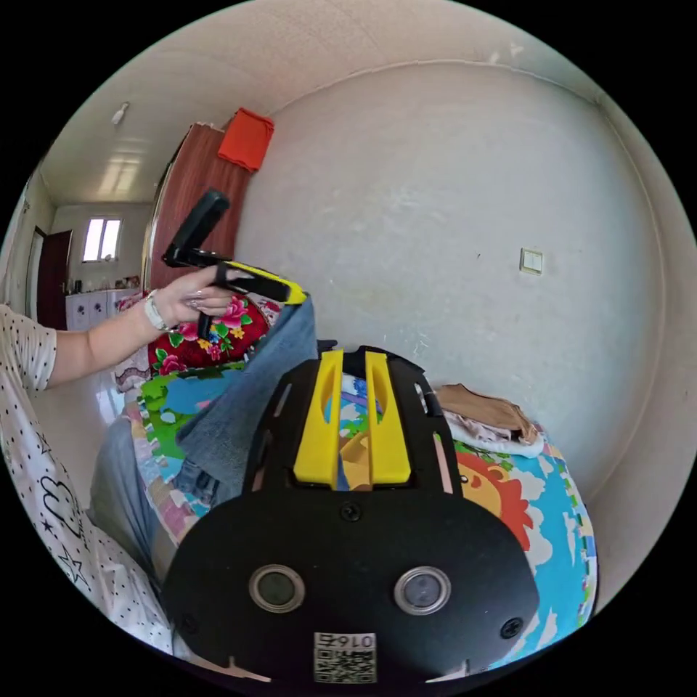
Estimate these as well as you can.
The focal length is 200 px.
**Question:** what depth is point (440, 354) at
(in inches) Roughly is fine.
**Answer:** 36in

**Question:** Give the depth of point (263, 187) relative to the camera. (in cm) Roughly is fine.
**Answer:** 128cm

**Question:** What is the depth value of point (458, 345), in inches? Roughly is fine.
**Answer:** 35in

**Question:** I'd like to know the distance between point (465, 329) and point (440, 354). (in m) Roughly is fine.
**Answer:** 0.17m

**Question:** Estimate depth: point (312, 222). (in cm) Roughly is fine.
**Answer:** 113cm

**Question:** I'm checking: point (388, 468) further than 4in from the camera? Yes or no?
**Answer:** no

